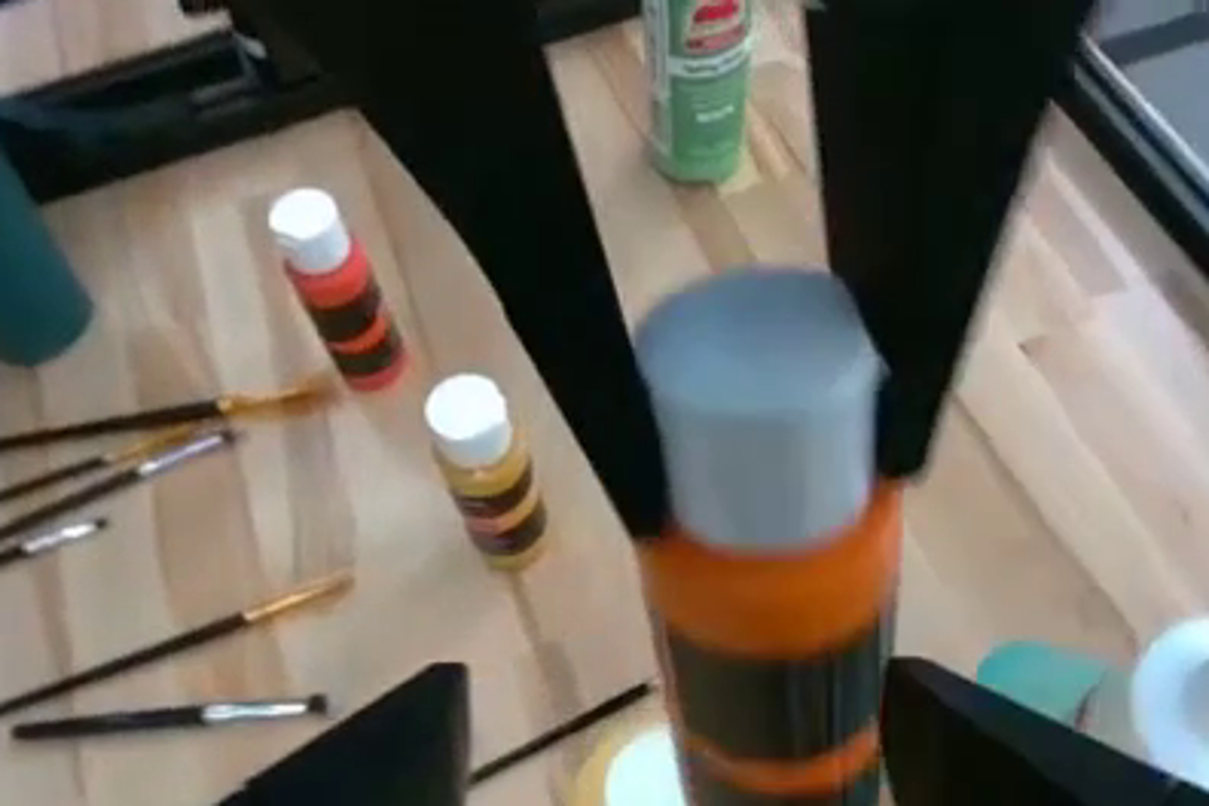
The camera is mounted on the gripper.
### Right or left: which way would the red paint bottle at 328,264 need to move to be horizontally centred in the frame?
right

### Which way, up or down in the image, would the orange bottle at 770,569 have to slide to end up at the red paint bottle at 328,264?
up

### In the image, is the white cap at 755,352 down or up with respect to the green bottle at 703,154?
down

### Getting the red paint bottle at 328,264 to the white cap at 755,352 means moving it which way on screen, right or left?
right

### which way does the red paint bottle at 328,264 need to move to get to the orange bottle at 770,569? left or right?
right

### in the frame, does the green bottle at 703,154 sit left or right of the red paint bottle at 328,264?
right

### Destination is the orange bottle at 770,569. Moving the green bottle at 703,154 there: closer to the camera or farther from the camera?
closer

